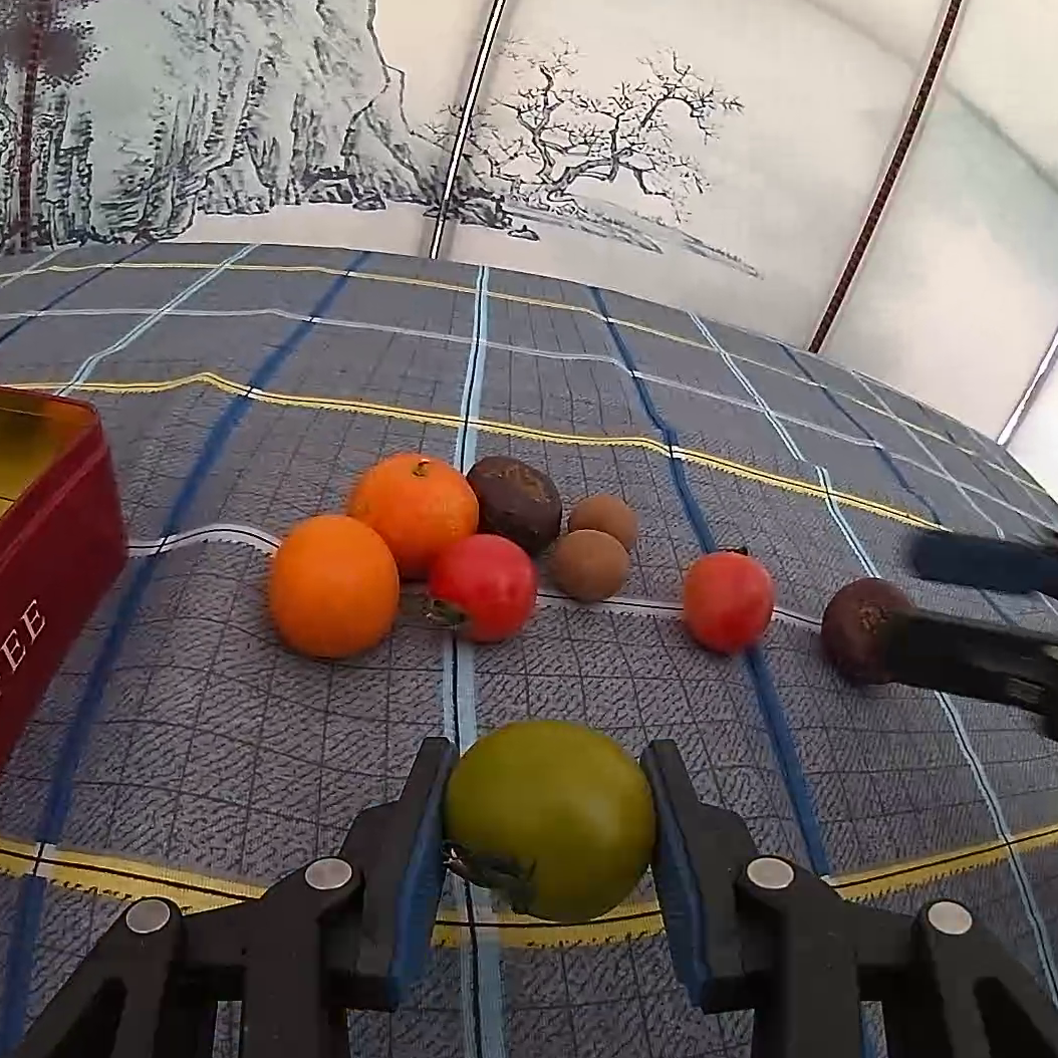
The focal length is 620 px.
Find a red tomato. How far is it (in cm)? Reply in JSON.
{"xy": [483, 587], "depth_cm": 16.7}
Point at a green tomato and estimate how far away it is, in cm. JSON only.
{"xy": [551, 821], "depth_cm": 9.1}
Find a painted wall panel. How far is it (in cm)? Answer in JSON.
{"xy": [556, 118], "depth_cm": 50.0}
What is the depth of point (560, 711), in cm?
17.1
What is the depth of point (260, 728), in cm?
14.1
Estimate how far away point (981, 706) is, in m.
0.229
